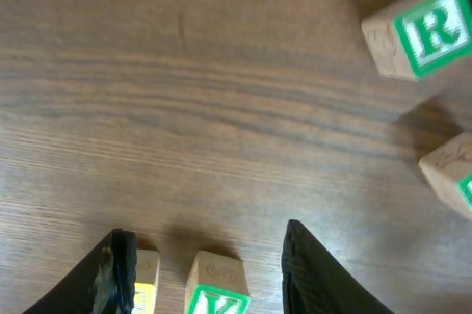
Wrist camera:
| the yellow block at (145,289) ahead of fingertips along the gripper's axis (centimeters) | 5.1 |
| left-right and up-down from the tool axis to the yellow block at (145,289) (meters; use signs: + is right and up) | [-0.026, -0.083] |
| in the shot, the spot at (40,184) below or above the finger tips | above |
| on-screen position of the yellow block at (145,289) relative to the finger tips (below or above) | below |
